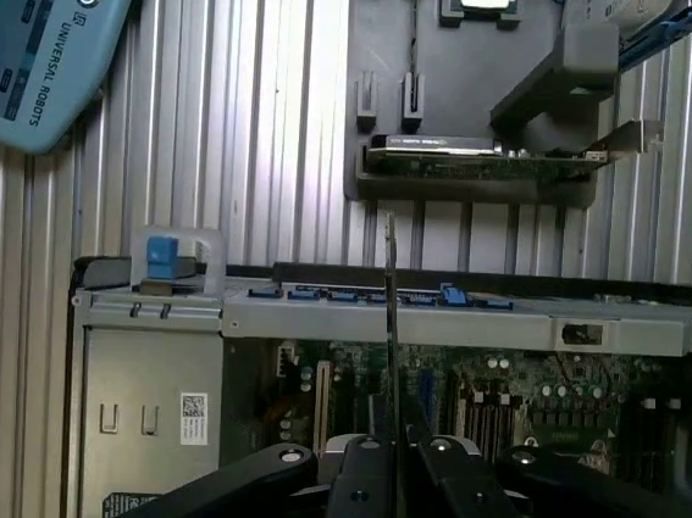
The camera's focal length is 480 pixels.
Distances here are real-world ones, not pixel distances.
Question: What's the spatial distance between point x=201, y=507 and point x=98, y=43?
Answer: 381 millimetres

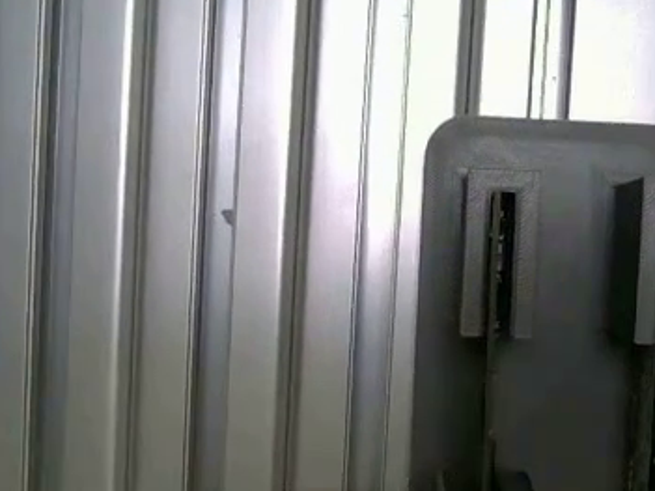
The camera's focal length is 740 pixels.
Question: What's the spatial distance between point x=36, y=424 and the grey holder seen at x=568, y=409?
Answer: 133 millimetres

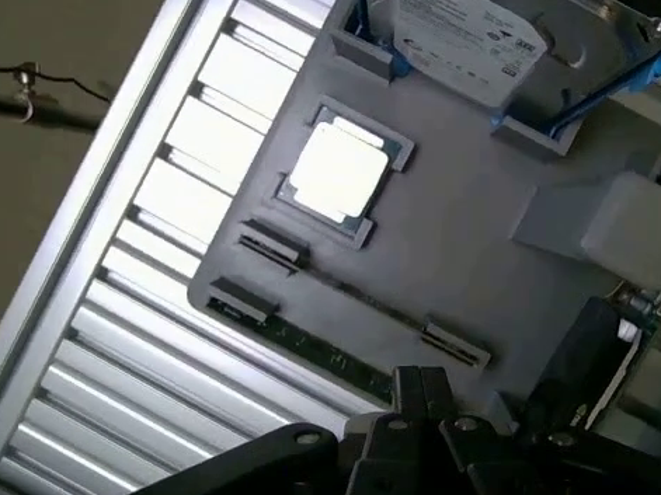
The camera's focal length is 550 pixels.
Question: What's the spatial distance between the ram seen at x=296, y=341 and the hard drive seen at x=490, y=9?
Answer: 189 millimetres

